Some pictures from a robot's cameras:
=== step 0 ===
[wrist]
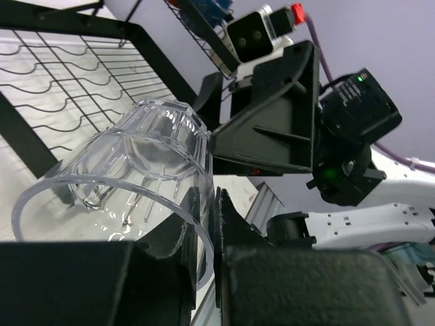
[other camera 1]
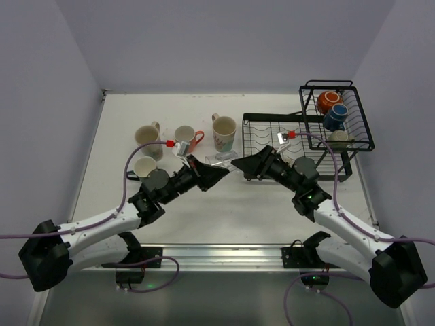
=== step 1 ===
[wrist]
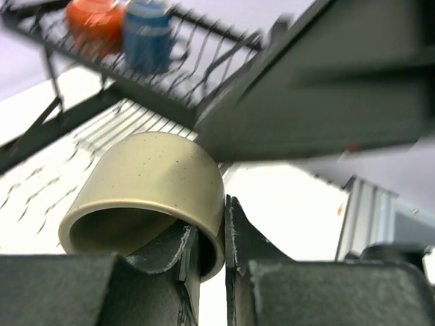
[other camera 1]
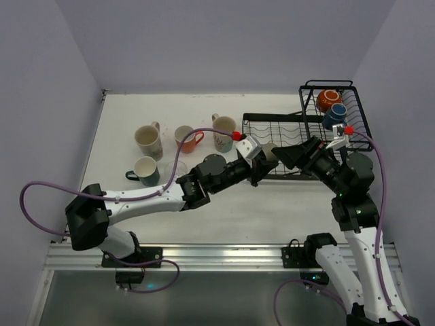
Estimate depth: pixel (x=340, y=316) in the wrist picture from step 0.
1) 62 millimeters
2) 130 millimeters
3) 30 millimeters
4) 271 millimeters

3

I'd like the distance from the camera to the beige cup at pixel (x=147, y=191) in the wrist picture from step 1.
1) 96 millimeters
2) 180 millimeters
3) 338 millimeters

1

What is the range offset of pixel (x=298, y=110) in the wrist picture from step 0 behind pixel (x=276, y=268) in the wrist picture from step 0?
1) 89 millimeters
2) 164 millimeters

2

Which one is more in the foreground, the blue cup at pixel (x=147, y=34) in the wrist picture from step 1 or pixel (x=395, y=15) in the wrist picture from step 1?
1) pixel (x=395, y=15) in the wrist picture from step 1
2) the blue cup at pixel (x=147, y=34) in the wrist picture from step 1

1

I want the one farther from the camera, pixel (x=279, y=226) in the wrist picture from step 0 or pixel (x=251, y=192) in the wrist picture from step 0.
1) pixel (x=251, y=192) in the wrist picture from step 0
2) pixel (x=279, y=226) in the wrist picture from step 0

1

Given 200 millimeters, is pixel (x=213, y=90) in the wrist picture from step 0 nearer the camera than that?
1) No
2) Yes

1

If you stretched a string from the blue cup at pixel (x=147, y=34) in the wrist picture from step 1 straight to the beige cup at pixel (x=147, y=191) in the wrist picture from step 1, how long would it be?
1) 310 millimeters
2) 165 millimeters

1

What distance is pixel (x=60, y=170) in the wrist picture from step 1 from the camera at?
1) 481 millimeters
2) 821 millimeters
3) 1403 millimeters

1

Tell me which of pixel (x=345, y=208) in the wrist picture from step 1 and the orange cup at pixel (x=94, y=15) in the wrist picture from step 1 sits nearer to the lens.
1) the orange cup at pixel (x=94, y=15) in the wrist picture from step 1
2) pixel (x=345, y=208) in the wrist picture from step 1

1

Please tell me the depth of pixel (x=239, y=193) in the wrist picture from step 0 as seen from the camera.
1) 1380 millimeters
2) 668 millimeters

2

